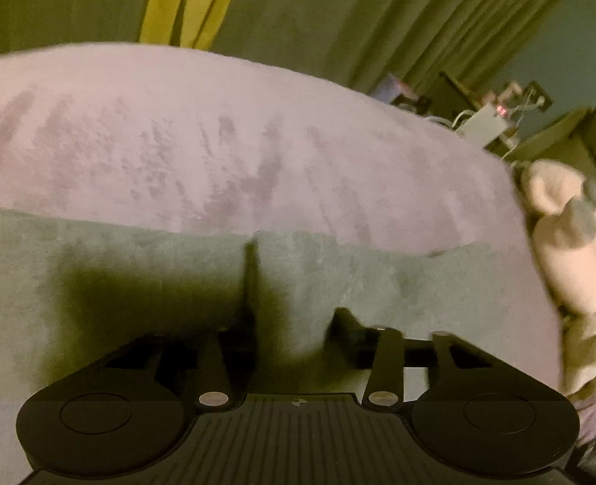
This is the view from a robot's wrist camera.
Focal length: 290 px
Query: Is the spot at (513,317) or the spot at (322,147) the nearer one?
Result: The spot at (322,147)
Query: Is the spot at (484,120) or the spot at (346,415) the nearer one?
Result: The spot at (346,415)
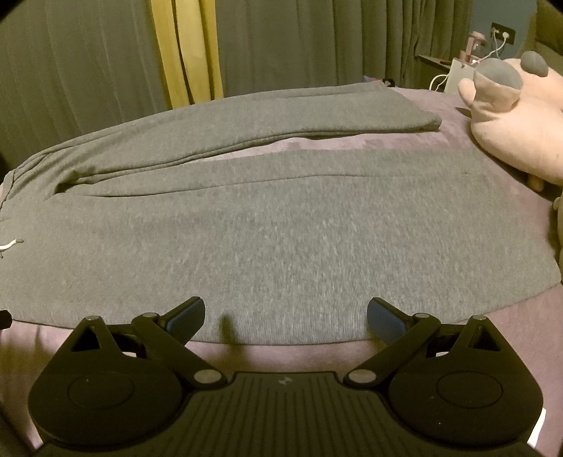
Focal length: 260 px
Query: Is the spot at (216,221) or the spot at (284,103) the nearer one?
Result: The spot at (216,221)
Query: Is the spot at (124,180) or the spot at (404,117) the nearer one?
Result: The spot at (124,180)
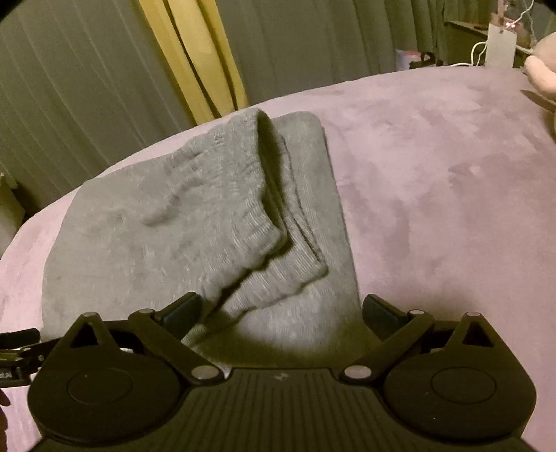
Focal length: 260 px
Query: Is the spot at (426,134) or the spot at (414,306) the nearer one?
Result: The spot at (414,306)
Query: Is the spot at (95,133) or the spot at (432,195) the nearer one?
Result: The spot at (432,195)
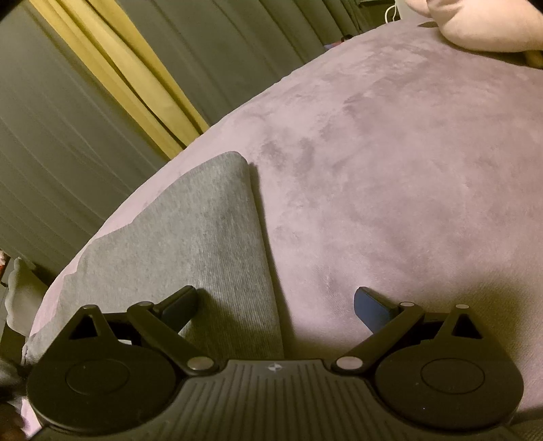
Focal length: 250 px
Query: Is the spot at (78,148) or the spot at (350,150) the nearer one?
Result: The spot at (350,150)
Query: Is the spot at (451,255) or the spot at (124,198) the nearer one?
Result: The spot at (451,255)
